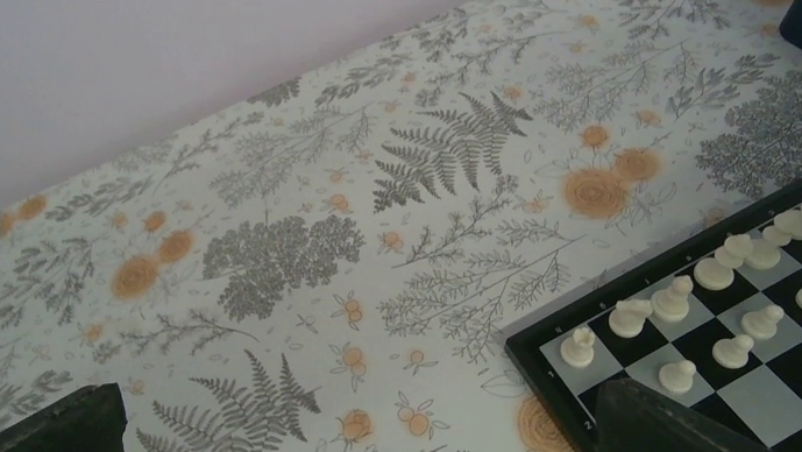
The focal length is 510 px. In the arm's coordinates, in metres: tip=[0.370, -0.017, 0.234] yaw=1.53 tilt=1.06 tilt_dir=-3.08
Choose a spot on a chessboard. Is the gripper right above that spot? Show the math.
Chessboard: pixel (768, 395)
Going straight down, the gripper lands: below the picture
Offset right in the picture ≈ 0.180 m
Offset up in the picture ≈ 0.053 m
Picture right, in the arm's axes = (cos(yaw), sin(yaw)) = (cos(1.53), sin(1.53)) = (0.041, 0.999)
Picture up, in the arm's axes = (-sin(yaw), cos(yaw)) = (-0.999, 0.041)
Move = offset right × picture right + offset up × picture up = 0.180 × (0.041, 0.999) + 0.053 × (-0.999, 0.041) = (-0.046, 0.182) m
Target = tip + move = (0.370, -0.017) + (-0.046, 0.182) = (0.324, 0.165) m
Length of the move = √((-0.046)² + 0.182²) = 0.188 m
Lined up (within 0.02 m)? 0.188 ≥ 0.02, so no
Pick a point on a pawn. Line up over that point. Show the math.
Pawn: pixel (758, 323)
Going straight down, the gripper lands: below the picture
Offset right in the picture ≈ 0.187 m
Offset up in the picture ≈ 0.090 m
Picture right, in the arm's axes = (cos(yaw), sin(yaw)) = (cos(1.53), sin(1.53)) = (0.041, 0.999)
Picture up, in the arm's axes = (-sin(yaw), cos(yaw)) = (-0.999, 0.041)
Move = offset right × picture right + offset up × picture up = 0.187 × (0.041, 0.999) + 0.090 × (-0.999, 0.041) = (-0.082, 0.191) m
Target = tip + move = (0.370, -0.017) + (-0.082, 0.191) = (0.288, 0.174) m
Length of the move = √((-0.082)² + 0.191²) = 0.208 m
Lined up already (within 0.02 m)? 0.208 ≥ 0.02, so no
